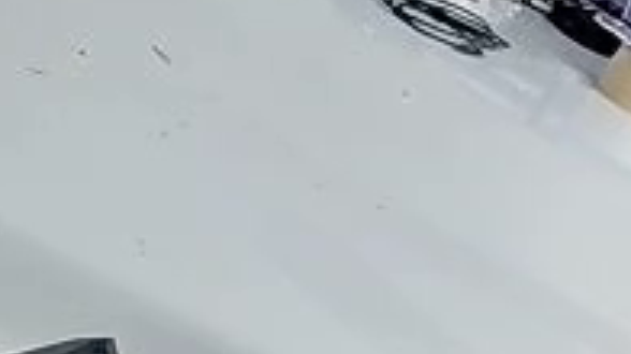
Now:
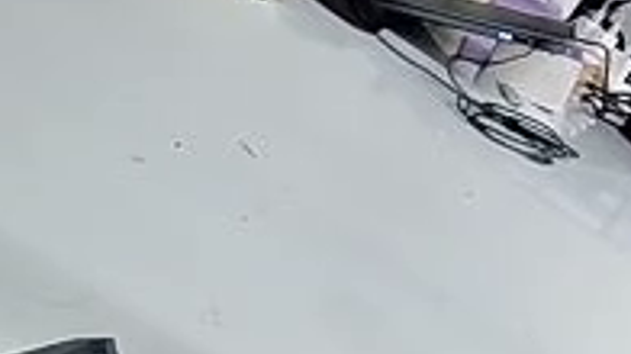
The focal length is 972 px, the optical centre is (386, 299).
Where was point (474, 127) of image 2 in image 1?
[400, 18]
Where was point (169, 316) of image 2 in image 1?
[88, 253]
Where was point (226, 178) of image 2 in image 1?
[141, 89]
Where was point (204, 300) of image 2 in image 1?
[127, 230]
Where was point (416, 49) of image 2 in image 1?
out of view
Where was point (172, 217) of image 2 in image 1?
[83, 136]
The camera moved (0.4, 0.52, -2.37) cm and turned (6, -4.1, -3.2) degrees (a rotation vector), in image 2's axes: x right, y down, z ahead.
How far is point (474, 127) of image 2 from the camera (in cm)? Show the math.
In image 1: (400, 18)
Lens distortion: small
Corrected for the turn = (400, 18) rotated by (-6, 4.1, 3.2) degrees = (481, 128)
Parallax in x = 481 - 474 = 7 px, too small to triangulate
Estimated depth: about 75.6 cm
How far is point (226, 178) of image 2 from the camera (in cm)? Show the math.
In image 1: (141, 89)
Lens distortion: small
Corrected for the turn = (141, 89) rotated by (-6, 4.1, 3.2) degrees = (226, 185)
Parallax in y = 185 - 178 = 7 px, too small to triangulate
Estimated depth: about 38.0 cm
